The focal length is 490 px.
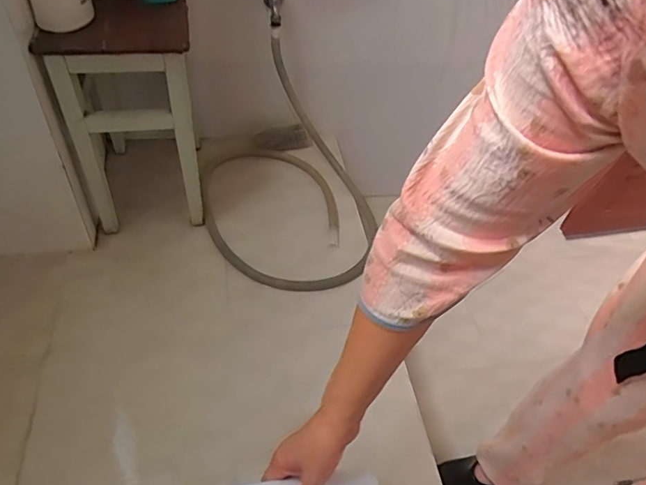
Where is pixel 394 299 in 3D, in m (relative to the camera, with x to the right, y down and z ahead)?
(0.062, 0.049, 0.424)

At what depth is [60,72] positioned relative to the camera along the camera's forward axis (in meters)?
0.773

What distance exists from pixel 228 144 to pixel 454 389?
786 mm

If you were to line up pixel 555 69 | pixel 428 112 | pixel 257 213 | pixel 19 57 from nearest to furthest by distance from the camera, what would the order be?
pixel 555 69
pixel 19 57
pixel 257 213
pixel 428 112

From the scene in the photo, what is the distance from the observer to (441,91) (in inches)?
55.07

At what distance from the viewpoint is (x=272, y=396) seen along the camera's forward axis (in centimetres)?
80.0

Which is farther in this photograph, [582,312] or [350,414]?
[582,312]

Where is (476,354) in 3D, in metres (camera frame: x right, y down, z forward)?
(0.349, 0.255, 1.120)

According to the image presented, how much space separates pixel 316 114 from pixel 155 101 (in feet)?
1.450

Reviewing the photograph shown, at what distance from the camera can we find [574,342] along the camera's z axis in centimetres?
115.8

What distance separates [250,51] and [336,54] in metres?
0.295

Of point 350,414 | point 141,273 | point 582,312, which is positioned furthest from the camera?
point 582,312

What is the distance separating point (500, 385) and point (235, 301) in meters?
0.638

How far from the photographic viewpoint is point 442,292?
410 mm

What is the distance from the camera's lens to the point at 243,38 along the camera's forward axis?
130.6 centimetres

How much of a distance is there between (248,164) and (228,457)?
26.92 inches

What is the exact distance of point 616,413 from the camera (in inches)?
22.93

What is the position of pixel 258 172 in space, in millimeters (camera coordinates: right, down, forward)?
(-155, -168, 1167)

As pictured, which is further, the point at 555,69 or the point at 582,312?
the point at 582,312

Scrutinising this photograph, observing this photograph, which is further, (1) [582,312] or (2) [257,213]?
(1) [582,312]

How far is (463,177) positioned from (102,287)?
760mm

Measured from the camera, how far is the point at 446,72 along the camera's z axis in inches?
54.25

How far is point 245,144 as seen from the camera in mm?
1202
